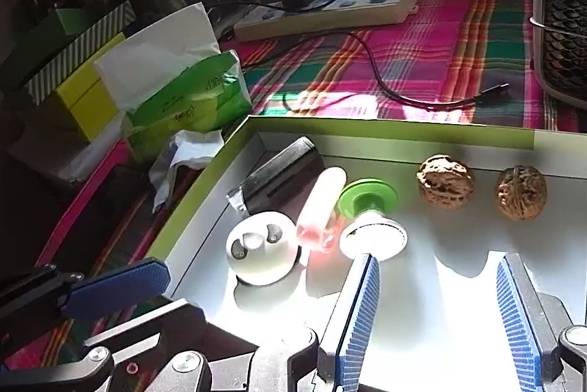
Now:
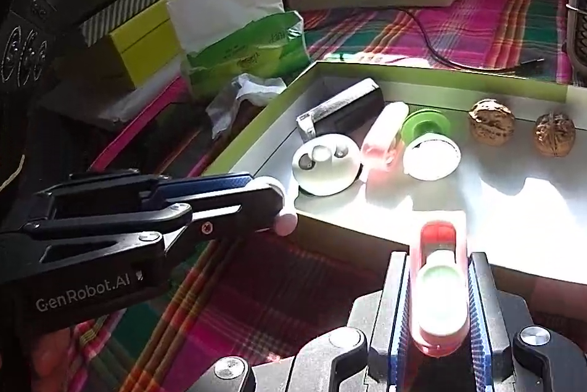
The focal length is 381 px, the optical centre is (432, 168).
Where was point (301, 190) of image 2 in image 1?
[239, 279]
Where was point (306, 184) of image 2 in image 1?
[242, 274]
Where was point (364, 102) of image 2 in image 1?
[299, 166]
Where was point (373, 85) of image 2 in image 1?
[309, 145]
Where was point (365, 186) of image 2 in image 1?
[306, 271]
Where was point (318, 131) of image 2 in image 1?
[250, 209]
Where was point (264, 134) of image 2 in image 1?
[197, 212]
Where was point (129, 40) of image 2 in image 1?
[75, 94]
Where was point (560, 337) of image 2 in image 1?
on the gripper
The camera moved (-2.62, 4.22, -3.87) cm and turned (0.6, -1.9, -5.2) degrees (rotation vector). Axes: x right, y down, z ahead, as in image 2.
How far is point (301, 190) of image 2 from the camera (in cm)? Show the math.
Same point in image 1: (239, 279)
Lens distortion: too large to triangulate
Estimated depth ≈ 24.2 cm
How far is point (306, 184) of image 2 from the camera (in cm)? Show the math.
Same point in image 1: (242, 274)
Lens distortion: too large to triangulate
Estimated depth ≈ 23.3 cm
